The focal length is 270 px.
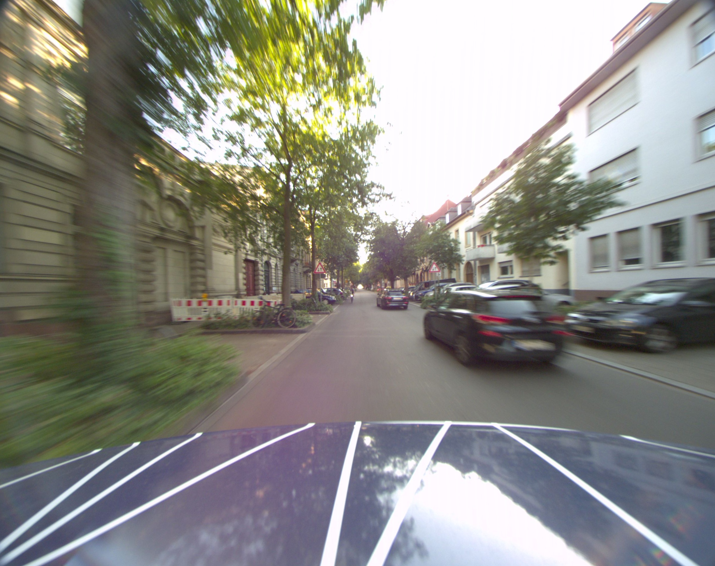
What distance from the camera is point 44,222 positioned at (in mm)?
7204

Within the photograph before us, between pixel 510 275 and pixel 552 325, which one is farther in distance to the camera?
pixel 510 275

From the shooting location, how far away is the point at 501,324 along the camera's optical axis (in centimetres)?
413

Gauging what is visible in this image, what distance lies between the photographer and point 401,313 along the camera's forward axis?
54.6 feet

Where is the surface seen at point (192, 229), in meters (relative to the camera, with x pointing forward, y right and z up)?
(13.66, -8.42, 2.71)

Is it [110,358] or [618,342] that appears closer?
[110,358]

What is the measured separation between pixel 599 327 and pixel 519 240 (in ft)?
12.2

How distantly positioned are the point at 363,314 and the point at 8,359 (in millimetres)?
14161

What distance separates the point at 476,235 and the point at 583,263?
1254cm

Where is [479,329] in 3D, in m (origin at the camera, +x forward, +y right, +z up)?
(4.37, 2.01, -0.78)

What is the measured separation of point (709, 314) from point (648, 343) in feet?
3.84

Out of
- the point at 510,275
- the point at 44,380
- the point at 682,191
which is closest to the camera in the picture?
the point at 44,380

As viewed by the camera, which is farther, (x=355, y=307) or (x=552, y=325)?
(x=355, y=307)

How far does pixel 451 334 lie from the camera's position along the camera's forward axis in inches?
219

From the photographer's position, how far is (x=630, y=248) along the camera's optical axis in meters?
11.2

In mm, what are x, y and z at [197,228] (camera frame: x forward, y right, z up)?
(14160, -8508, 2860)

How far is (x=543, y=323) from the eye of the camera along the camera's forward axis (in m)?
3.99

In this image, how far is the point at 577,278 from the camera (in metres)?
13.8

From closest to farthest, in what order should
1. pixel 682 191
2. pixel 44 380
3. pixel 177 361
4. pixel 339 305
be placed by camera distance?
pixel 44 380 → pixel 177 361 → pixel 682 191 → pixel 339 305

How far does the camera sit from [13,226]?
653 cm

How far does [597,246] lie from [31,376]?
18.0 meters

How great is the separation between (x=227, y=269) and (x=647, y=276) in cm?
2080

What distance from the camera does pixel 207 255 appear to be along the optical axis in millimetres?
14479
